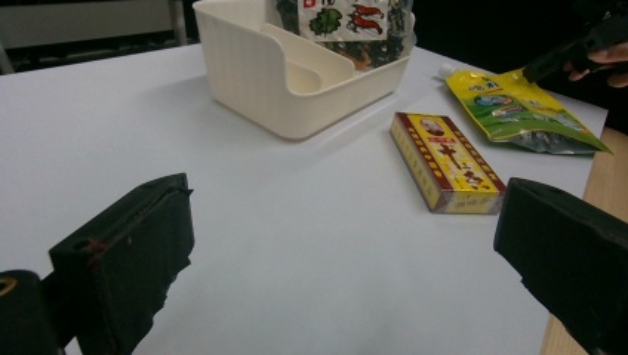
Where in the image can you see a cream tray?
[245, 74]

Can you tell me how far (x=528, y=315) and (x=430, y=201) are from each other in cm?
9.4

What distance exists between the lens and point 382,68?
340 mm

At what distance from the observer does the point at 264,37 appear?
9.47 inches

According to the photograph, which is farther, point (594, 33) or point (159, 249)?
point (594, 33)

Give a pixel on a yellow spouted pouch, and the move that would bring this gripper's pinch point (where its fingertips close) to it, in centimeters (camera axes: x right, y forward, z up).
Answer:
(519, 110), offset (22.0, 24.3, 8.2)

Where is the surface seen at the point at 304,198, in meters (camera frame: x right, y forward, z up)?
(-0.006, 0.240, -0.016)

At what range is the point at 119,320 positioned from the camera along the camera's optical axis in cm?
6.1

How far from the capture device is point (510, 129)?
1.095 ft

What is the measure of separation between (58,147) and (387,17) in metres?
0.339

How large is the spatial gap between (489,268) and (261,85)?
222 mm

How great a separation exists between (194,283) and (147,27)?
1.783 metres

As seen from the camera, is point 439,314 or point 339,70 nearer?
point 439,314

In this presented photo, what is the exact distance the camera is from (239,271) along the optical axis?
18.5cm

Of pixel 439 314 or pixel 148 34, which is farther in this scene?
pixel 148 34

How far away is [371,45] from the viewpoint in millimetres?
364

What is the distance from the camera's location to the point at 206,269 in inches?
7.18

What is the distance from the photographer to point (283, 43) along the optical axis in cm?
34.8

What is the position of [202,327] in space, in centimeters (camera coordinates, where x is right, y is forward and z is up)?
(-5.4, 15.7, -7.4)
